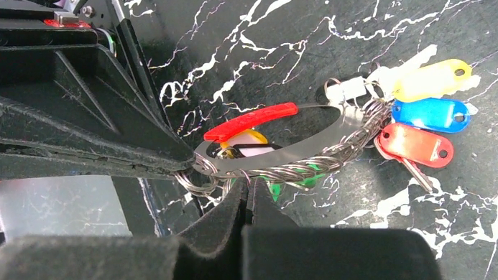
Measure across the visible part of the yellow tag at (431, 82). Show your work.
Physical size ≈ 2.3 cm
Endpoints: (427, 65), (436, 97)
Size in pixels = √((436 − 427)² + (97 − 65)²) = 33 px
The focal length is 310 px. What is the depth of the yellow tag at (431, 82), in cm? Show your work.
Depth = focal length × physical size / size in pixels = 310 × 2.3 / 33 = 21.6 cm
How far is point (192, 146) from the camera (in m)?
0.333
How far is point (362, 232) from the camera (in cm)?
3.4
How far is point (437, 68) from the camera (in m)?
0.207
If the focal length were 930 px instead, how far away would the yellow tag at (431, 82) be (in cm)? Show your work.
Depth = focal length × physical size / size in pixels = 930 × 2.3 / 33 = 64.8 cm
